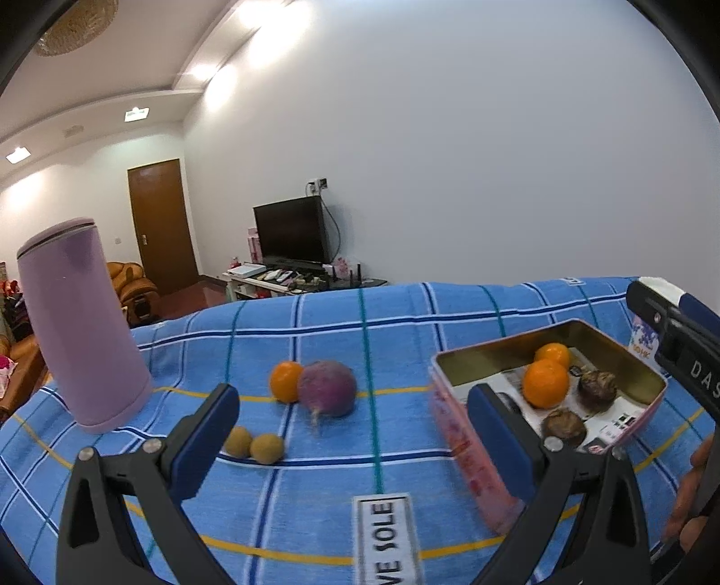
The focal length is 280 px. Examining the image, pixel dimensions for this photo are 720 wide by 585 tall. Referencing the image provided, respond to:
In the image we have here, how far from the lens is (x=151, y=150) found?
2857 millimetres

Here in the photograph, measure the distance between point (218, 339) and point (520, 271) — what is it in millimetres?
1231

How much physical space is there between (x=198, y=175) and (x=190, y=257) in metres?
1.343

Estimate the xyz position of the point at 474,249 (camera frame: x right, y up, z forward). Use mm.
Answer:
(586, 280, 1208)

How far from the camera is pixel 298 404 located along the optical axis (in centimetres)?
25.0

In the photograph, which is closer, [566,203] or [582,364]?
[582,364]

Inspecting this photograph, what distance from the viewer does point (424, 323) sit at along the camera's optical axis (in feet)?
0.964

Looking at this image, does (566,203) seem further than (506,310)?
Yes

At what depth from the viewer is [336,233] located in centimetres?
175.4

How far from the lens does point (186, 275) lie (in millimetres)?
3794

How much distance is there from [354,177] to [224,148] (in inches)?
74.42

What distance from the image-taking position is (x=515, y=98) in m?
0.768

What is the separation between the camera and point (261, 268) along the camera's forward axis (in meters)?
2.129

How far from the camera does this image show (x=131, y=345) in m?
0.254

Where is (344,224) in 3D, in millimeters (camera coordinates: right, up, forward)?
(-47, 528, 1687)

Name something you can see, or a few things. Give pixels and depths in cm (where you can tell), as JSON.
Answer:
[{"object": "tall lilac flask", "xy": [83, 329]}, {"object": "purple round fruit", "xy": [326, 389], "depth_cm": 21.4}, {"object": "blue checked cloth", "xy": [316, 324], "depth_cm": 30.7}]

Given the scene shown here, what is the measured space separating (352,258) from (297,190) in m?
0.690

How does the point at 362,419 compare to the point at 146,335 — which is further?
the point at 146,335
